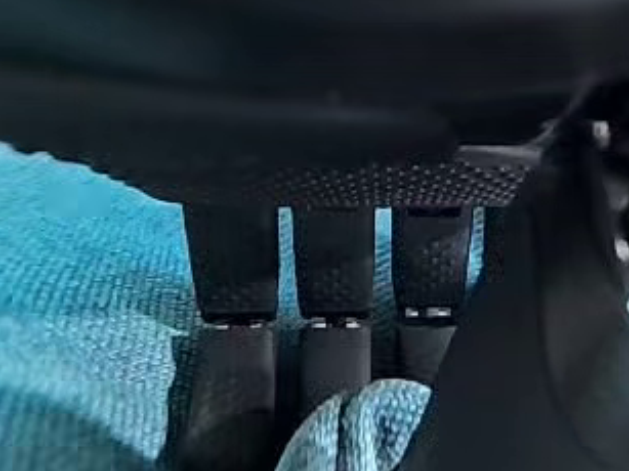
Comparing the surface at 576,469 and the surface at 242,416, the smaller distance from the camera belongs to the surface at 576,469.
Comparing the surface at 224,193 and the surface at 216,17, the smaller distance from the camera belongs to the surface at 216,17.
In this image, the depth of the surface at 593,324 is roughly 5.5cm.
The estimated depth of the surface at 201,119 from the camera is 6.5cm.
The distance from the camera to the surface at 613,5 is 5.3cm.
